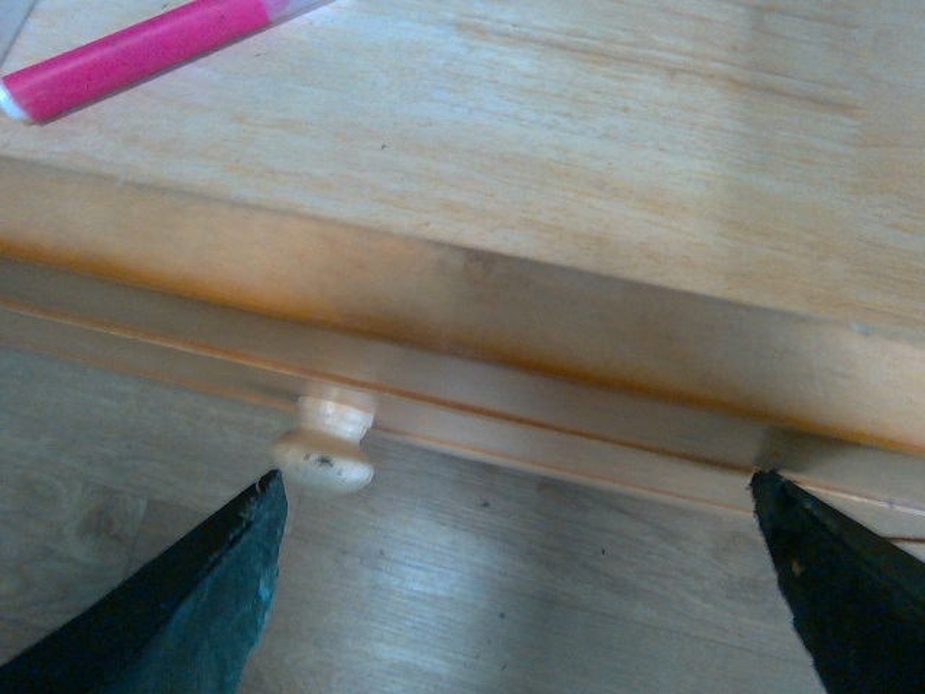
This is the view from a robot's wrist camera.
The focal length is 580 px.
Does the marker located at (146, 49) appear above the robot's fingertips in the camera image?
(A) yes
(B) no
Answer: A
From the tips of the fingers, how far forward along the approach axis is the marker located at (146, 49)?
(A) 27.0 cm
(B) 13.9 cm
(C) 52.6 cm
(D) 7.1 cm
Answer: B
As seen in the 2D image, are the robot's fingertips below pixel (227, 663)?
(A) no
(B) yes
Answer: A
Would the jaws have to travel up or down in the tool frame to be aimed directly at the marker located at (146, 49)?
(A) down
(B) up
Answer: B
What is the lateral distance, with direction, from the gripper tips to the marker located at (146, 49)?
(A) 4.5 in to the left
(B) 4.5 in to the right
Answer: A
